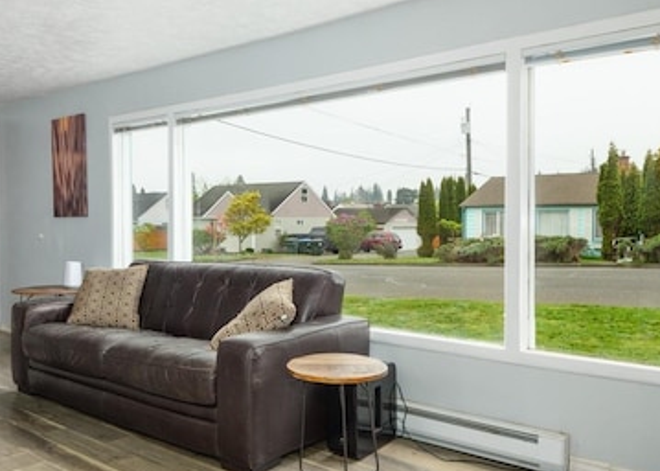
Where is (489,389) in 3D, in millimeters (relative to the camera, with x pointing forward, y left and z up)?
(3153, -807, -781)

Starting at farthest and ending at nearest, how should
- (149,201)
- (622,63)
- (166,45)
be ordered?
(149,201) > (166,45) > (622,63)

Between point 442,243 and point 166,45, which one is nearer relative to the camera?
point 442,243

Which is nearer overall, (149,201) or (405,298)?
(405,298)

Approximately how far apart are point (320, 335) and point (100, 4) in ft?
7.28

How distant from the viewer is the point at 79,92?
5.54 meters

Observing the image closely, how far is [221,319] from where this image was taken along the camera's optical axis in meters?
3.69

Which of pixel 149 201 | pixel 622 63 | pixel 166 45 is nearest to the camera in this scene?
pixel 622 63

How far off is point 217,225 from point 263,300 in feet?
5.45

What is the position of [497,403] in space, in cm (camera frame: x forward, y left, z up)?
(313, -84, -85)

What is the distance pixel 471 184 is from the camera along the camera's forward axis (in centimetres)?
345

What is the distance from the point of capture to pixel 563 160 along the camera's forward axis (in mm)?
3115

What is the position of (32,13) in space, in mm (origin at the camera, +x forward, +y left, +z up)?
(3559, 1750, 1298)

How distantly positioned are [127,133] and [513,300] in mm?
3630

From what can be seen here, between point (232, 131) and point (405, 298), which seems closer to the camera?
point (405, 298)

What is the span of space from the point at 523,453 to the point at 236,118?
9.62 feet

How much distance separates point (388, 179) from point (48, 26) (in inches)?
91.5

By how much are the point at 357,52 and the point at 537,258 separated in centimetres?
159

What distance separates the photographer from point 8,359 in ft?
16.5

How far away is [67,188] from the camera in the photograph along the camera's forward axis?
5.61 meters

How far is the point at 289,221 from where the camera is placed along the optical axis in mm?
4375

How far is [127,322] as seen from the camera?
3.98 m

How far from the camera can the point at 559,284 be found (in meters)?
3.15
